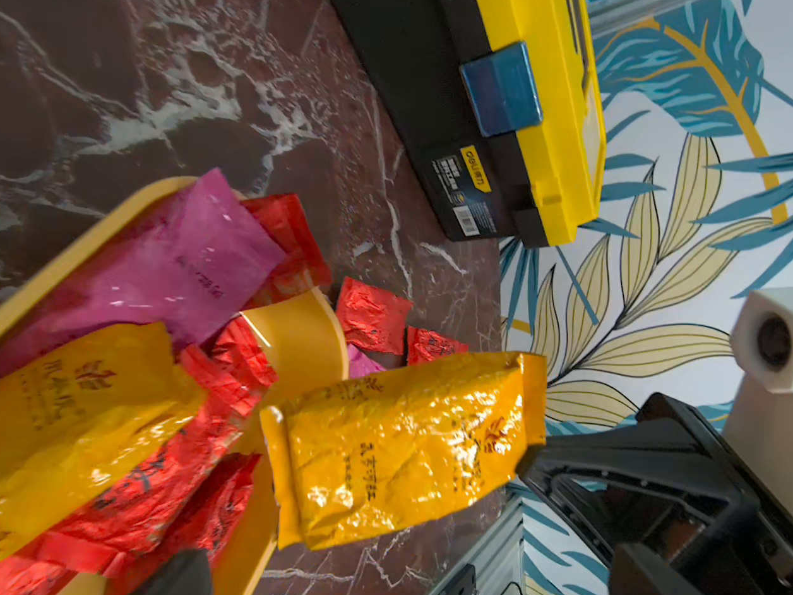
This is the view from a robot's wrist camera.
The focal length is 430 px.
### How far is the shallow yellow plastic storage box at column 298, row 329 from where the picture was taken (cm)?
~28.9 centimetres

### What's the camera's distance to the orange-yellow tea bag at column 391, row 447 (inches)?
~6.0 inches

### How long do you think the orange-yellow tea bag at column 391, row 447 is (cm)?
~11.0 centimetres

